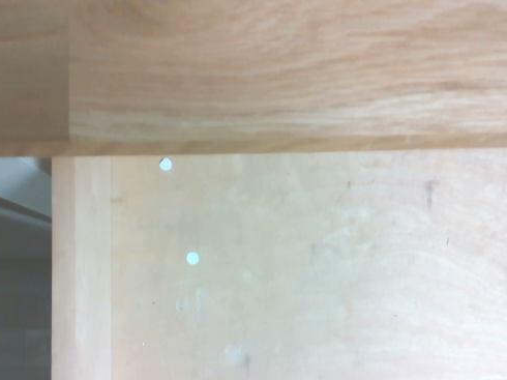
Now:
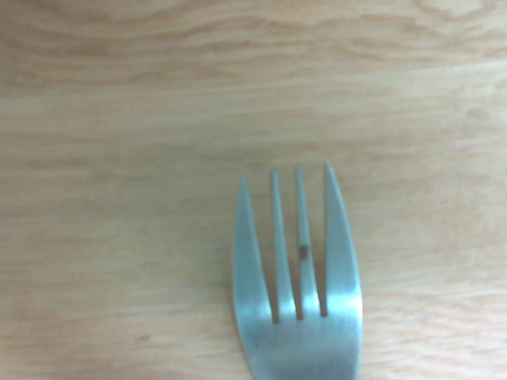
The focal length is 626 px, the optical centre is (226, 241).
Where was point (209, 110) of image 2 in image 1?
out of view
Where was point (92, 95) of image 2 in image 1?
out of view
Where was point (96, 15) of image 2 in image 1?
out of view
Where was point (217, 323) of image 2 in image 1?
out of view
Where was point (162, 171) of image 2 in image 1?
out of view
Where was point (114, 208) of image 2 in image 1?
out of view
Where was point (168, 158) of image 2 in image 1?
out of view
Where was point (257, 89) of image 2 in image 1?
out of view
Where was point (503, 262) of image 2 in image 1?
out of view
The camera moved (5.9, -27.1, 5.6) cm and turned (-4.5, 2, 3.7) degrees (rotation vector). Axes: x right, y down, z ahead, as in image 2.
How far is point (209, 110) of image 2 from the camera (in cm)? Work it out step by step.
In image 1: out of view, so can't triangulate
Depth by eye ≈ 14.2 cm
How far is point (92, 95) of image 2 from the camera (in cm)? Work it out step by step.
In image 1: out of view, so can't triangulate
Depth by eye ≈ 14.2 cm
